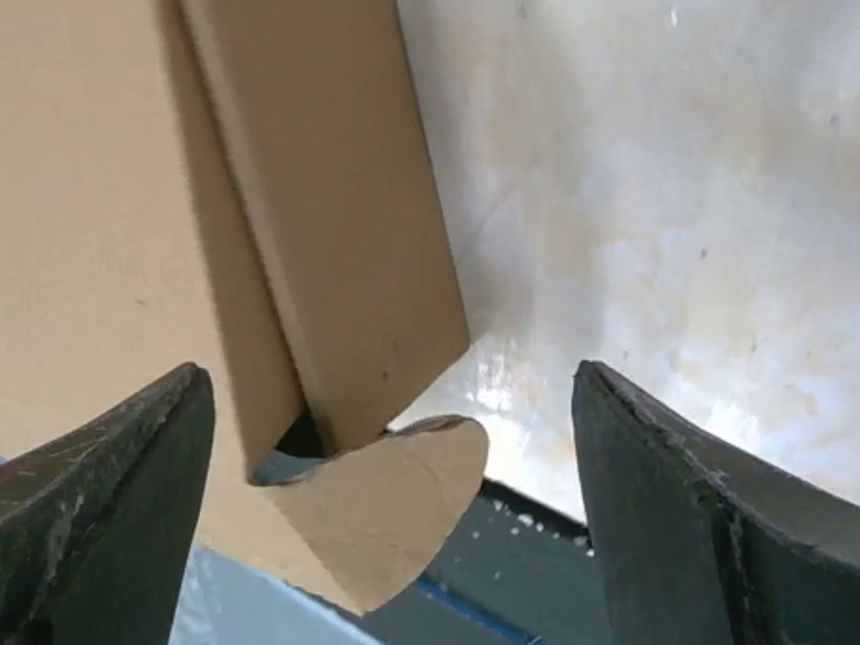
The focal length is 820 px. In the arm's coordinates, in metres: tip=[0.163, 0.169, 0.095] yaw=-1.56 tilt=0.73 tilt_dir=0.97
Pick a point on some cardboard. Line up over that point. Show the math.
Cardboard: pixel (44, 217)
Spot straight below the gripper: (587, 225)
Gap right in the picture ≈ -0.119 m
Gap up in the picture ≈ -0.001 m
Picture right, in the arm's axes = (cos(yaw), sin(yaw)) = (cos(-1.56), sin(-1.56)) = (0.011, -1.000)
Picture up, in the arm's axes = (-sin(yaw), cos(yaw)) = (1.000, 0.011)
Move = gap right × picture right + gap up × picture up = -0.119 × (0.011, -1.000) + (-0.001) × (1.000, 0.011) = (-0.002, 0.119) m
Target = tip + move = (0.163, 0.169) + (-0.002, 0.119) = (0.161, 0.288) m
Distance to move = √((-0.002)² + 0.119²) = 0.119 m
Lined up to begin with (within 0.02 m)? 0.119 ≥ 0.02, so no
